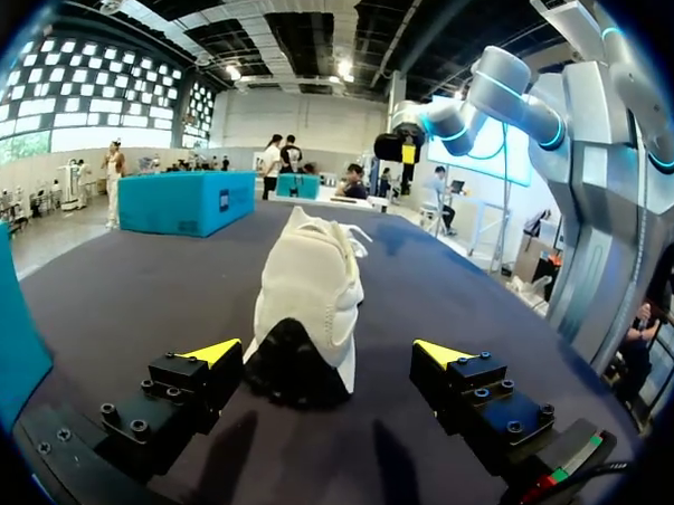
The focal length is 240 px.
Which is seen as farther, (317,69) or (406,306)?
(317,69)

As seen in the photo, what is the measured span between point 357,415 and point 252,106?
8067mm

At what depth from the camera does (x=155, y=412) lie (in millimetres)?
38

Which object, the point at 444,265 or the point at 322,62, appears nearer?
the point at 444,265

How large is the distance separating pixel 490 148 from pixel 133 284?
2332 millimetres

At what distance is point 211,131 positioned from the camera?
6.179 m

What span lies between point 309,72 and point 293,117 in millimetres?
1619

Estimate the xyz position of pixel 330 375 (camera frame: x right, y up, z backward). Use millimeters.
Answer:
(-4, -81, -141)

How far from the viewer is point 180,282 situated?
274 mm

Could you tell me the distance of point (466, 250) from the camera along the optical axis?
3.019 metres

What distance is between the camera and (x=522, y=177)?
157.1 cm

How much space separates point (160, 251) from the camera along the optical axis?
353mm

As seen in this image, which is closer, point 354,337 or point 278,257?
point 278,257

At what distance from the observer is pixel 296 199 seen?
5.240 feet

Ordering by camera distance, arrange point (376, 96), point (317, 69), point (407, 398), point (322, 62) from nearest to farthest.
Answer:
point (407, 398)
point (322, 62)
point (317, 69)
point (376, 96)

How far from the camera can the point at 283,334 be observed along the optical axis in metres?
0.121

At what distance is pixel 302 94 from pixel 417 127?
7400 millimetres

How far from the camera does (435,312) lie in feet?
0.976

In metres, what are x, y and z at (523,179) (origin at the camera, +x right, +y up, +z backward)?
(1.700, 0.665, -1.575)

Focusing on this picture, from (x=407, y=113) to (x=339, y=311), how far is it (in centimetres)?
61.7

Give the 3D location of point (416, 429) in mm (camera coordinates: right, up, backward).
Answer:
(59, -128, -129)

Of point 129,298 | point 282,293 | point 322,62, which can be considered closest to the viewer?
point 282,293

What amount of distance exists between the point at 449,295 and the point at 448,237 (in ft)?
12.280
